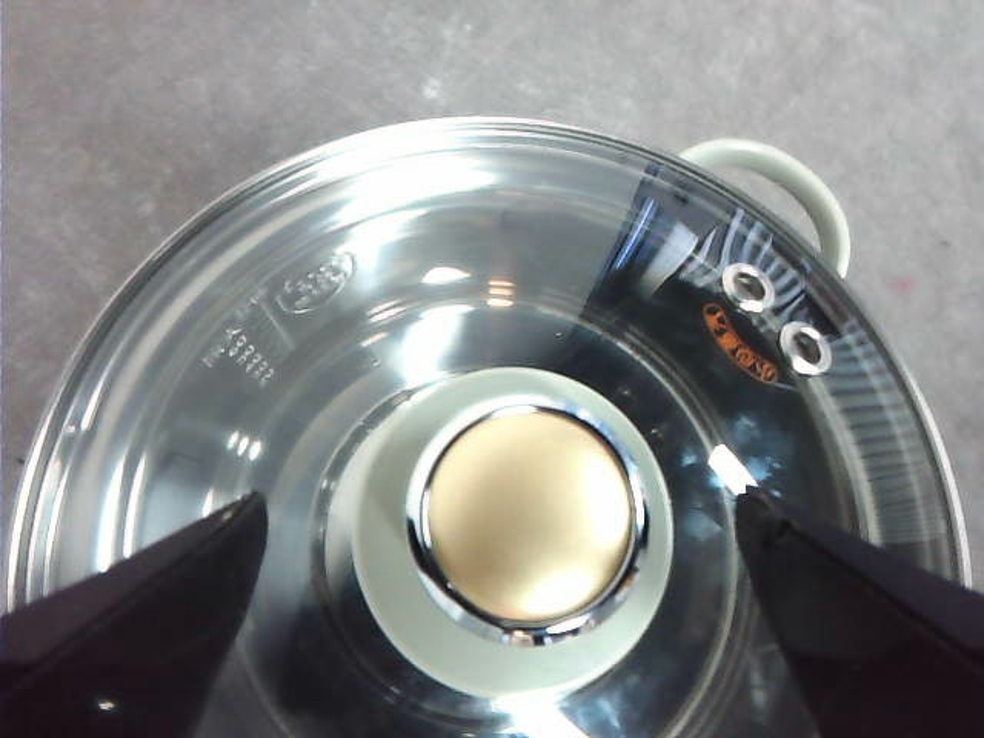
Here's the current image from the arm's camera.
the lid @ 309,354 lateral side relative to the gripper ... left
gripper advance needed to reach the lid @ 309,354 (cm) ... 10.0
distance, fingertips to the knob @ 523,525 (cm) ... 0.5
